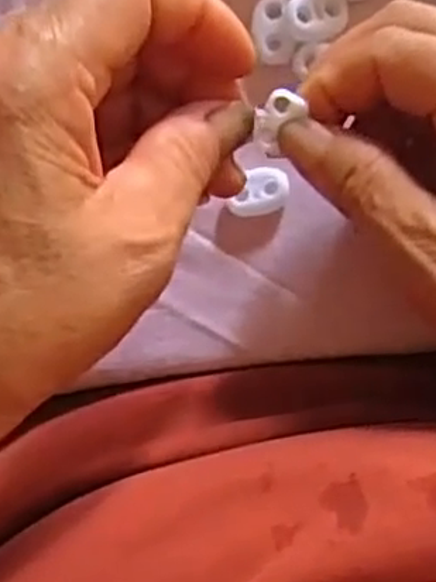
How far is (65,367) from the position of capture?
0.223 m

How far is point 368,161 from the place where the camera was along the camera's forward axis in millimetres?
249

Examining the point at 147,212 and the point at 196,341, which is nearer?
the point at 147,212

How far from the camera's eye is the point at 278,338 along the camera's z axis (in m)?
0.308

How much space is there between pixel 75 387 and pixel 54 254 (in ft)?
0.382

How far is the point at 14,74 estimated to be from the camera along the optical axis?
0.211 metres

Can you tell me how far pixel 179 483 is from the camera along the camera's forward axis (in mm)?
239

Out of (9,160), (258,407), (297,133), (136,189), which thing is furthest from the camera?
(258,407)

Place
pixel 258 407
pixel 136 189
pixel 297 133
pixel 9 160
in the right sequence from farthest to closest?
pixel 258 407
pixel 297 133
pixel 136 189
pixel 9 160

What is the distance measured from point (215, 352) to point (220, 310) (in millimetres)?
15

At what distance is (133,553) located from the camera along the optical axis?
229 mm

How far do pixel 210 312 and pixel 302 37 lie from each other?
0.097m

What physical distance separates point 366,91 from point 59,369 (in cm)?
11.5

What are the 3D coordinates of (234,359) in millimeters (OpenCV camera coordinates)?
(6, 24, 312)

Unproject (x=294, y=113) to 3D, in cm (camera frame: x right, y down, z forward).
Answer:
(2.2, -5.0, 26.5)

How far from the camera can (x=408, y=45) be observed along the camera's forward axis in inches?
9.57

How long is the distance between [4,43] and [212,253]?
12.0cm

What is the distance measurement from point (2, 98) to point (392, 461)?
0.423 feet

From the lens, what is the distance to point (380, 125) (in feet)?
0.946

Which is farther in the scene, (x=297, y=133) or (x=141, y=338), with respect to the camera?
(x=141, y=338)

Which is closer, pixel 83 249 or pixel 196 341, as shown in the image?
pixel 83 249

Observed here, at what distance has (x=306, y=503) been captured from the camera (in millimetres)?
223

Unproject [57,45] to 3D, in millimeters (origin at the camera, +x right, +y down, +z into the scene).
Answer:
(-36, -55, 217)
